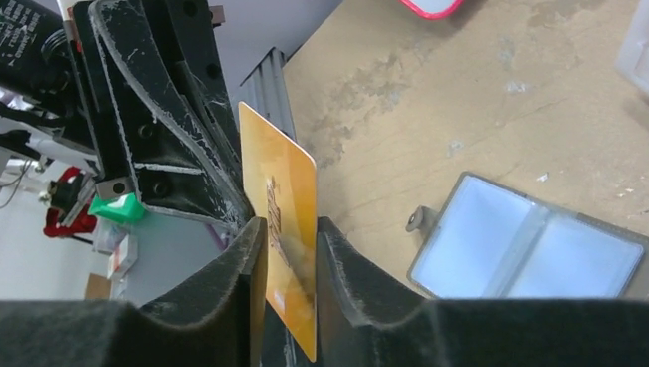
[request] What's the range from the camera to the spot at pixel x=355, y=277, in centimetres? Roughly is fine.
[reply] 9 cm.
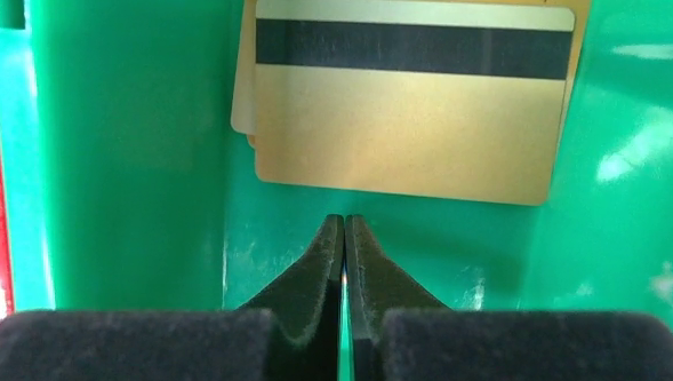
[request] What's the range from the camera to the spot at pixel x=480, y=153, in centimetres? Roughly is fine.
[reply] 14 cm.
